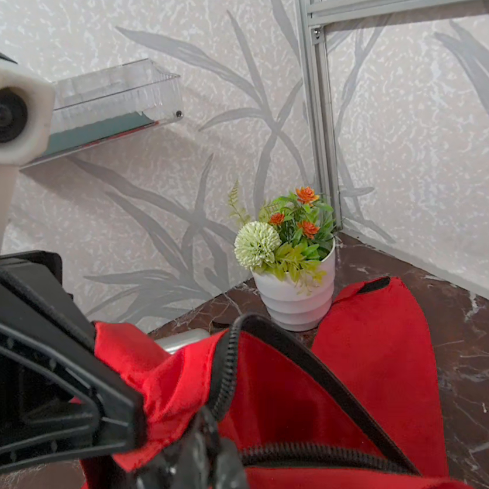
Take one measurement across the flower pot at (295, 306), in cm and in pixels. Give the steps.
Physical size: about 10.3 cm
Edges: (266, 307), (334, 281)
Size in pixels = sqrt((334 - 266)^2 + (307 - 281)^2) = 73 px
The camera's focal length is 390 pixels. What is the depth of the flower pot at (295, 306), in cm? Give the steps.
Distance = focal length * physical size / size in pixels = 390 * 10.3 / 73 = 55.0 cm
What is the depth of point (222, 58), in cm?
67.5
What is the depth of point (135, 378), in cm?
11.9
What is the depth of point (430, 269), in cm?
64.7
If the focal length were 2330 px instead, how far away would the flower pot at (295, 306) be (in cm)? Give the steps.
Distance = focal length * physical size / size in pixels = 2330 * 10.3 / 73 = 328.8 cm
